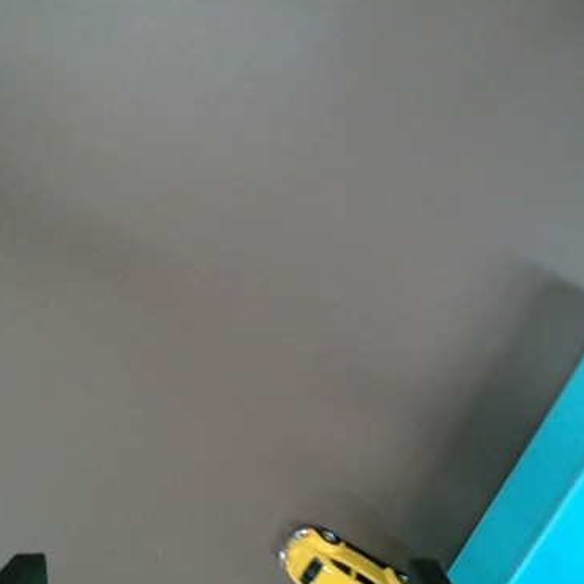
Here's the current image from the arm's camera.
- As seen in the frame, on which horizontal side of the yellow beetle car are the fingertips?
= left
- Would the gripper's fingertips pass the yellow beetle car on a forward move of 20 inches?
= Yes
